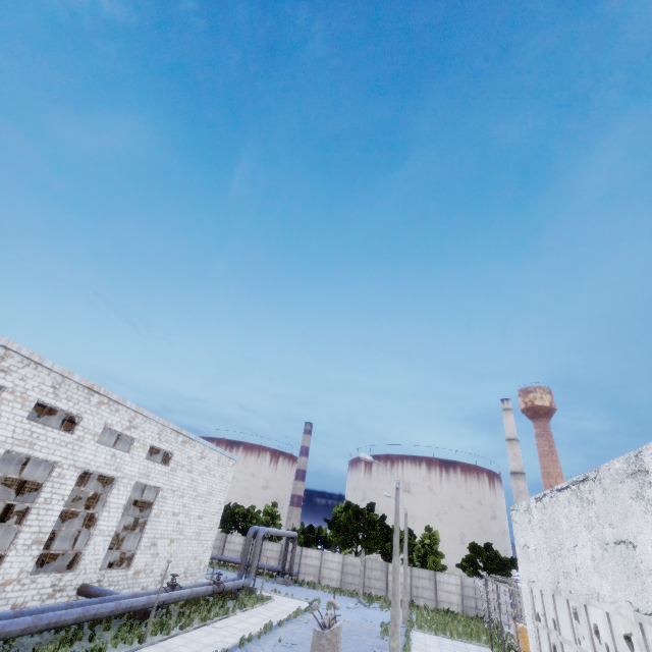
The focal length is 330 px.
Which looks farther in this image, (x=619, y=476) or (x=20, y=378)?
(x=20, y=378)

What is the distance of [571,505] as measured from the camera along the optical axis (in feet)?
31.3

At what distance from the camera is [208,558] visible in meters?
30.9

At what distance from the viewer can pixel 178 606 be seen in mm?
22891

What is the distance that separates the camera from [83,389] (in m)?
19.4

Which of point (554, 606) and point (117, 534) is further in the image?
point (117, 534)

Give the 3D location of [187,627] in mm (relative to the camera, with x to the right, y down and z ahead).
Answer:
(-8072, 17603, 19062)

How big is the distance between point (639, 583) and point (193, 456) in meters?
29.4

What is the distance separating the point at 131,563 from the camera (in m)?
22.7

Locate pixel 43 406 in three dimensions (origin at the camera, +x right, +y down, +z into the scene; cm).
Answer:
(-2341, 671, 2700)

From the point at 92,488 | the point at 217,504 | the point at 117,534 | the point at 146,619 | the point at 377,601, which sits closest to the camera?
the point at 146,619

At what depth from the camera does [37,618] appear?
13.1 m

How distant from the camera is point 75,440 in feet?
62.2

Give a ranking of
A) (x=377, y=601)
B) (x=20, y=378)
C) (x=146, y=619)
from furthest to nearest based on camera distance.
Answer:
1. (x=377, y=601)
2. (x=146, y=619)
3. (x=20, y=378)

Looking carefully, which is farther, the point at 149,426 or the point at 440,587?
the point at 440,587

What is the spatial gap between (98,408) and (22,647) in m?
10.8

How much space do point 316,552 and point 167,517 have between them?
1044 inches

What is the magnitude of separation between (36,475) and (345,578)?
120ft

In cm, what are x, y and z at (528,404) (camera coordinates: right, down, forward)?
(4827, 1885, 7781)

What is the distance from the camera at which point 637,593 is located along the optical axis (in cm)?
670

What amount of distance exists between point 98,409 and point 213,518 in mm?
17970

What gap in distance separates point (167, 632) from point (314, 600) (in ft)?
55.9

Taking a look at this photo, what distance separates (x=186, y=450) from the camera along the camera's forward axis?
92.2 ft
